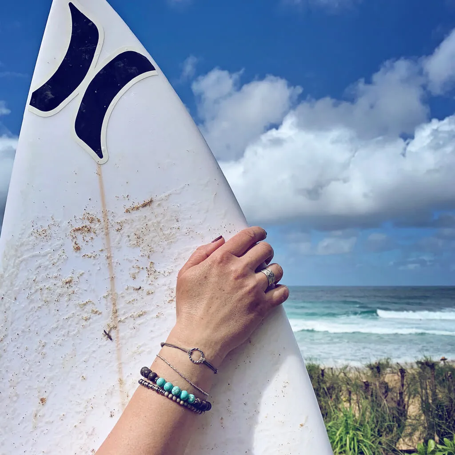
[INFO] longest extent of the silver beaded bracelet seen at (169, 396): 2.4in.
[INFO] the cord bracelet seen at (190, 354) span: 2.1in.
[INFO] distant one of the cord bracelet seen at (190, 354), the black logo decal seen at (69, 65): The black logo decal.
[INFO] spatial distance the silver beaded bracelet seen at (169, 396) to the beaded bracelet seen at (175, 390): 0.3in.
[INFO] approx. length of the beaded bracelet seen at (175, 390): 2.7in.
